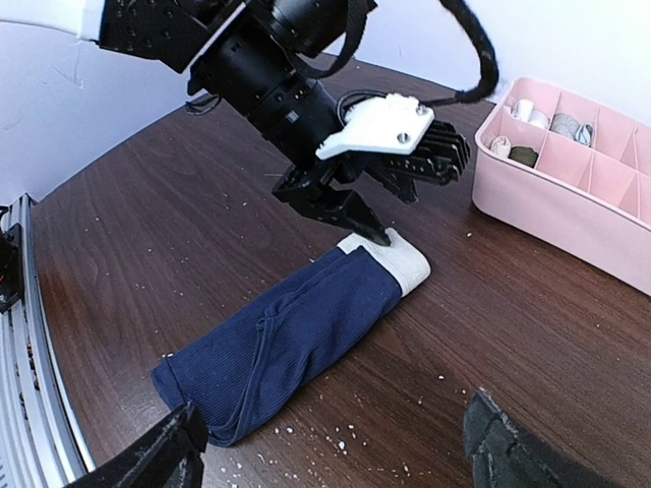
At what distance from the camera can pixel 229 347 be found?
266 millimetres

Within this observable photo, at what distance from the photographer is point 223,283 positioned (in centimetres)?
32.4

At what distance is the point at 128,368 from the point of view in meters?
0.269

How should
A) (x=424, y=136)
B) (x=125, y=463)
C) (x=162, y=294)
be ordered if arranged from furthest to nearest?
(x=162, y=294)
(x=424, y=136)
(x=125, y=463)

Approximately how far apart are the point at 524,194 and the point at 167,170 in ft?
1.528

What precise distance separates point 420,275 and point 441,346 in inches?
2.46

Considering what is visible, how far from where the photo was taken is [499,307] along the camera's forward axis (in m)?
0.274

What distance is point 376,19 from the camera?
1.894 feet

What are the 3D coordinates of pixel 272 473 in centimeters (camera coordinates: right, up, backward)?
(-4.2, -16.7, -20.8)

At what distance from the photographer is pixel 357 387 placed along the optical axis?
247mm

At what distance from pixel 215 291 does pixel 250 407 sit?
12.8 centimetres

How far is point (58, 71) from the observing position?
1.479ft

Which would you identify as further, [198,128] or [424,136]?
[198,128]

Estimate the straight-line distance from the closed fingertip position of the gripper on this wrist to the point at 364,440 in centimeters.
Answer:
15.7

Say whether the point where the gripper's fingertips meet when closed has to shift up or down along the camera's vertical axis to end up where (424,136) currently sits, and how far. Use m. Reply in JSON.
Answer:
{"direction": "up", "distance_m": 0.113}

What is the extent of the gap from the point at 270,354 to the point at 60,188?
545mm

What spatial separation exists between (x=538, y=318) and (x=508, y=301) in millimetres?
33

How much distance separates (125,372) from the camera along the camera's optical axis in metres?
0.267

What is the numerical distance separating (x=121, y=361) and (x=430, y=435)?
0.918 feet

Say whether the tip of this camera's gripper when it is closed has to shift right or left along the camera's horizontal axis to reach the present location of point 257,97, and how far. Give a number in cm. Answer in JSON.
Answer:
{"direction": "left", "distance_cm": 4.9}

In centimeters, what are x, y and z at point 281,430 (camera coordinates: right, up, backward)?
(-3.7, -14.1, -23.0)

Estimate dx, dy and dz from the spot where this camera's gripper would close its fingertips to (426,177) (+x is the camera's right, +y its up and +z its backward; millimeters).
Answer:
(54, 92, -102)

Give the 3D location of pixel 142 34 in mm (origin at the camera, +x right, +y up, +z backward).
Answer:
(-111, 122, -157)

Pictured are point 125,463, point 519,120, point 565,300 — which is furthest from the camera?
point 519,120

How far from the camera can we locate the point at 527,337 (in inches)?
9.93

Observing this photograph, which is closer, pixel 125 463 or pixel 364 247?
pixel 125 463
